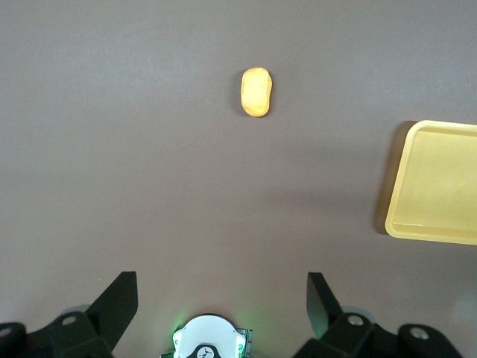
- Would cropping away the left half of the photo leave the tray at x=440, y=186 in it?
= yes
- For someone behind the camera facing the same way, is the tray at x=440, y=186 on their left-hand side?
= no
